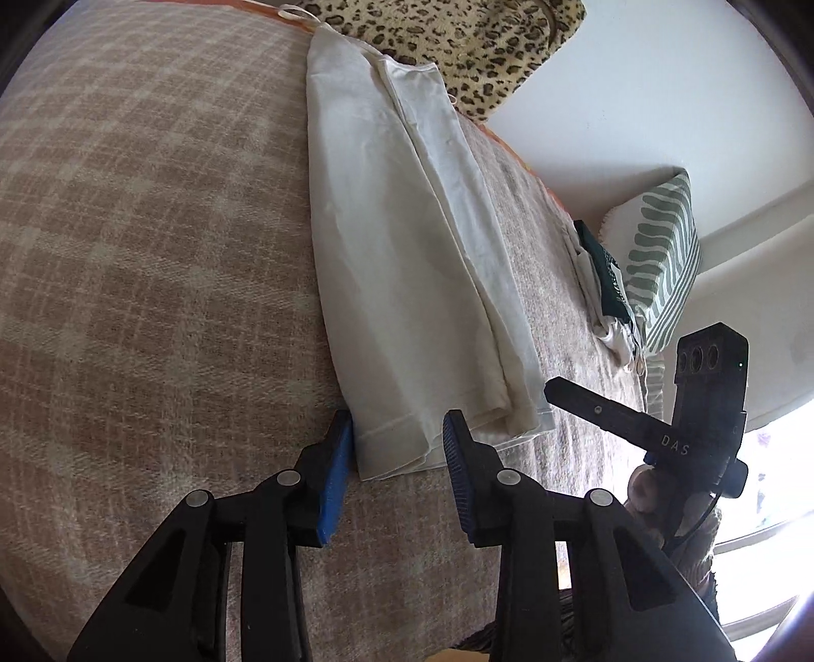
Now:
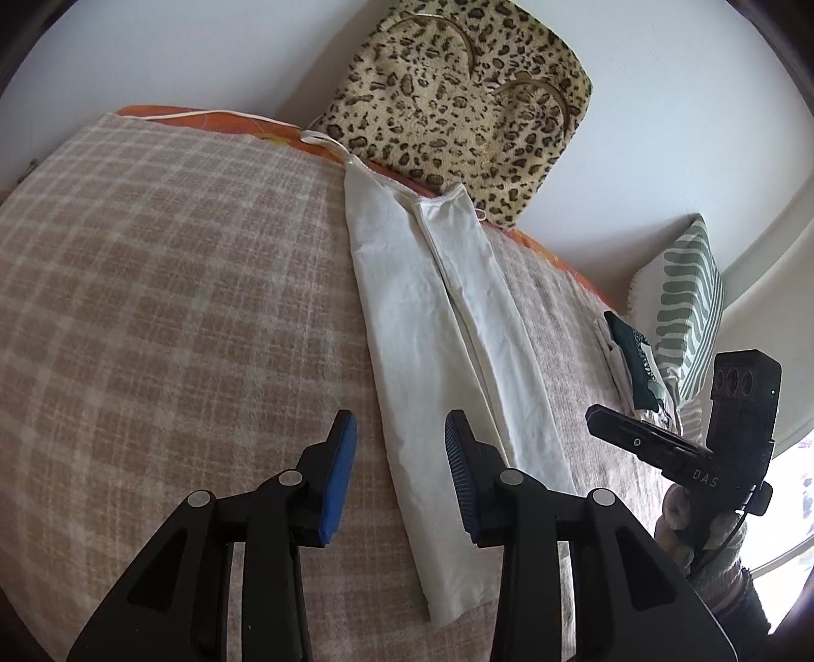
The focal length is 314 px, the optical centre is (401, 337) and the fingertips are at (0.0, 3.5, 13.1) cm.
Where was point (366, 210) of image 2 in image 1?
[328, 53]
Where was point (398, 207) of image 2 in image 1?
[361, 58]
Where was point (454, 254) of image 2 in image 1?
[414, 104]
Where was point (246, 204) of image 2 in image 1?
[207, 53]
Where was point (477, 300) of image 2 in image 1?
[439, 156]
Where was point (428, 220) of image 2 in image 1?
[392, 76]
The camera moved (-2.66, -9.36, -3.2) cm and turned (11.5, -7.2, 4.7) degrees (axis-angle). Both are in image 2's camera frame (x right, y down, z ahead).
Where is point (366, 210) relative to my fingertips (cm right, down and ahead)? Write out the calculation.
Match in image 1: (328, 53)
Lens distortion: too large to triangulate
Estimated depth ≈ 29.1 cm
Right of the camera ≈ -3.5 cm
Down from the camera ≈ -12.6 cm
From the fingertips = (right, down, depth) - fingertips = (-3.5, -12.6, 29.1) - (0.0, 3.5, 13.1) = (-3.5, -16.1, 16.0) cm
Would closing now pinch that exact spot? no
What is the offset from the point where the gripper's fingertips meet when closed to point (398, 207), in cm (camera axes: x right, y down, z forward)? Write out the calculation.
Match in image 1: (361, 58)
Lens distortion: too large to triangulate
Estimated depth ≈ 31.2 cm
Right of the camera ≈ -0.3 cm
Down from the camera ≈ -13.8 cm
From the fingertips = (right, down, depth) - fingertips = (-0.3, -13.8, 31.2) - (0.0, 3.5, 13.1) = (-0.3, -17.3, 18.1) cm
Would closing now pinch that exact spot? no
